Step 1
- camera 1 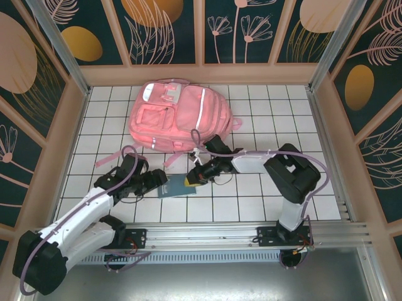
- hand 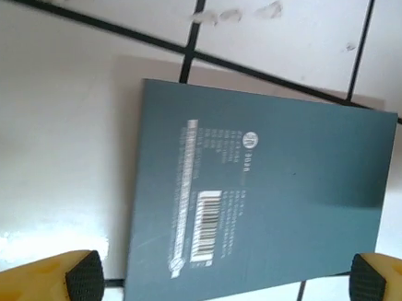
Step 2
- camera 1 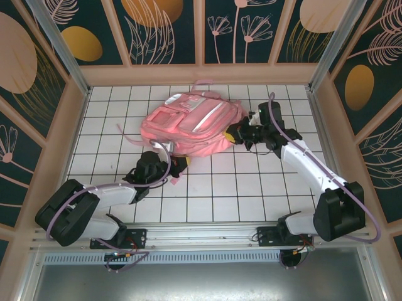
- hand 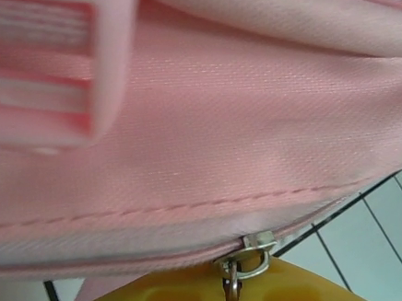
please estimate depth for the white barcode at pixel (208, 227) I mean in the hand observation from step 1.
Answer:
0.155m
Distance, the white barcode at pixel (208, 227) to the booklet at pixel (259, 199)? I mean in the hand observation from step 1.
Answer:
0.027m
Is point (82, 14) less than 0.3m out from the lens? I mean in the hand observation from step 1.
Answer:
yes
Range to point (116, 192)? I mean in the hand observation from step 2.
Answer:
0.063m
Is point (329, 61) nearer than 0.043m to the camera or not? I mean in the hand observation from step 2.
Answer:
no
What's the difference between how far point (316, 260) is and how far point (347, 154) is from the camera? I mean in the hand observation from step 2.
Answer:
0.207m
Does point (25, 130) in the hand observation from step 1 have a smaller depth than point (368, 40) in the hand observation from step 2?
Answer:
no
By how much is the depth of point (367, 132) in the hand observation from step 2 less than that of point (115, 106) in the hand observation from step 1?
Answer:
0.070m
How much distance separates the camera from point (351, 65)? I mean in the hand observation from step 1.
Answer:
0.194m
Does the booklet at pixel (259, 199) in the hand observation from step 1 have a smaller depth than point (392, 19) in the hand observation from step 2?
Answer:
no
